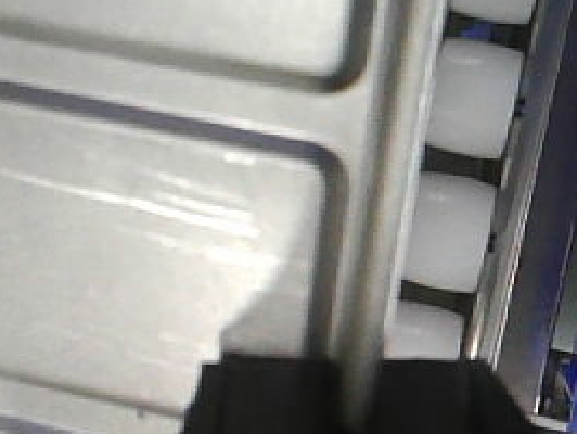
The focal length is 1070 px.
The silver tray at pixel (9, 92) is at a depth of 0.126 m.
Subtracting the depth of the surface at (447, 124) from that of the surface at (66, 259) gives -0.139 m.
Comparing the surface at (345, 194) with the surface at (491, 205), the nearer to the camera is the surface at (345, 194).
